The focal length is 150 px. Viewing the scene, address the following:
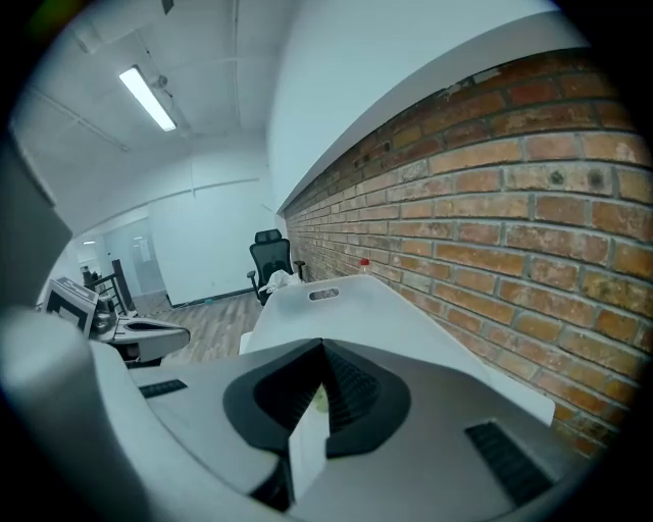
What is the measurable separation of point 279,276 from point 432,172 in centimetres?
159.7

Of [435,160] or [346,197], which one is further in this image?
[346,197]

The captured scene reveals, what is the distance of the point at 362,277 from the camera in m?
0.379

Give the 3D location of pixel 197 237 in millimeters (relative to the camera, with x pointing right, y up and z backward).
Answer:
(-2239, 400, -2219)

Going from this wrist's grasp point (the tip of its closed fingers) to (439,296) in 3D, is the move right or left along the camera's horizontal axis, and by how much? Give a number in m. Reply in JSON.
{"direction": "right", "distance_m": 0.337}

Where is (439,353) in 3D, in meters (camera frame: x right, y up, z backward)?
(0.150, -0.123, -0.158)

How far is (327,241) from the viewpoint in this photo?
1.087m

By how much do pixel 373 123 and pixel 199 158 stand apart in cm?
312.6

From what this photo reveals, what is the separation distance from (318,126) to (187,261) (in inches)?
119.66

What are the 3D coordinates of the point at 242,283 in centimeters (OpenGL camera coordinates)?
(-155.5, -44.8, -264.7)

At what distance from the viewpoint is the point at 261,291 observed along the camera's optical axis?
1.663m

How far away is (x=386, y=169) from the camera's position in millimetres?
469

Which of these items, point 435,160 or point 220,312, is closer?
point 435,160

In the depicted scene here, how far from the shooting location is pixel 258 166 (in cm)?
232.5

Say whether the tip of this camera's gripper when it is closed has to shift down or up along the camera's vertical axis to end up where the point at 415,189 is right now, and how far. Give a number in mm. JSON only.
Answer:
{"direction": "up", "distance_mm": 260}

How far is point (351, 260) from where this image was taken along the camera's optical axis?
0.823 metres

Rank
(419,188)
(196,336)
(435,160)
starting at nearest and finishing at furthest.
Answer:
1. (435,160)
2. (419,188)
3. (196,336)

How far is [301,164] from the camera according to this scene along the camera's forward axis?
2.778ft

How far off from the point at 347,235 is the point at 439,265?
502 mm

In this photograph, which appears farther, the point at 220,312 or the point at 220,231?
the point at 220,231

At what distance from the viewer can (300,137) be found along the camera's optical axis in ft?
2.508

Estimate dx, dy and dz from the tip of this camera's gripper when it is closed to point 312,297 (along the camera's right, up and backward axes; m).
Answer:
(-0.027, -0.042, -0.278)

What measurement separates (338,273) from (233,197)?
2.410 meters

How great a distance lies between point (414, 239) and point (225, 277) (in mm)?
2991

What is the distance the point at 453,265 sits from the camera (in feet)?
1.092

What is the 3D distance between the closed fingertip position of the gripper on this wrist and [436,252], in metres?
0.420

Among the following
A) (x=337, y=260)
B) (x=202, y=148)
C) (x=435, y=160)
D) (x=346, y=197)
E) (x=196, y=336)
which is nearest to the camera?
(x=435, y=160)
